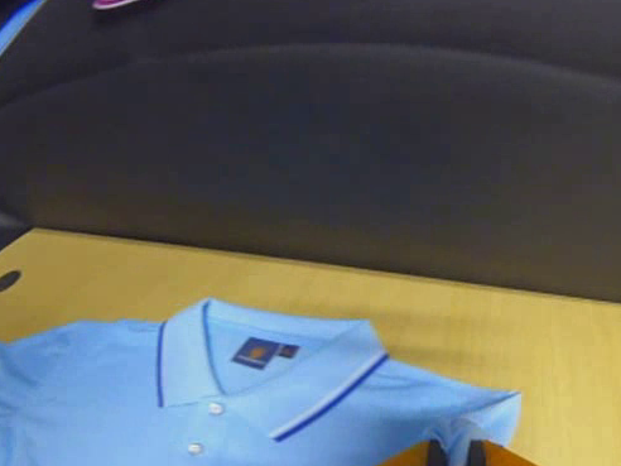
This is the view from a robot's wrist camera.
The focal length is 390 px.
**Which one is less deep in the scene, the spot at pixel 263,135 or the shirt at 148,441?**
shirt at 148,441

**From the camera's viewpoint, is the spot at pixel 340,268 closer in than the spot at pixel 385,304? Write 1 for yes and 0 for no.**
0

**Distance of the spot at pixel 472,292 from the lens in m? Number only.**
0.317

